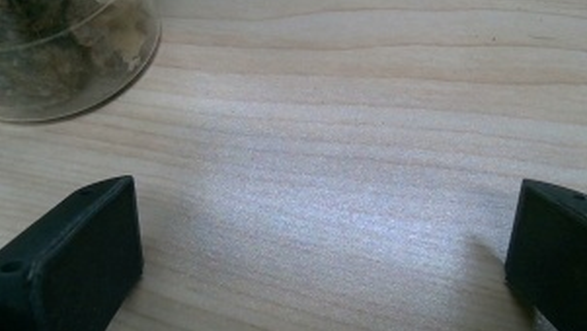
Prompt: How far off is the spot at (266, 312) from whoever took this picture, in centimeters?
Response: 9.2cm.

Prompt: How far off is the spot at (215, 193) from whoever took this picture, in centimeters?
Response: 10.6cm.

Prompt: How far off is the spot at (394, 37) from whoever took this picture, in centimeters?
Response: 13.4cm.

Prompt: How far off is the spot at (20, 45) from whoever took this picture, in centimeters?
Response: 9.5cm.

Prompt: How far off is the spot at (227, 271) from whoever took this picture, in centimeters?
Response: 9.6cm.

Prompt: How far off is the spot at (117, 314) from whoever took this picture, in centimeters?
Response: 9.2cm.

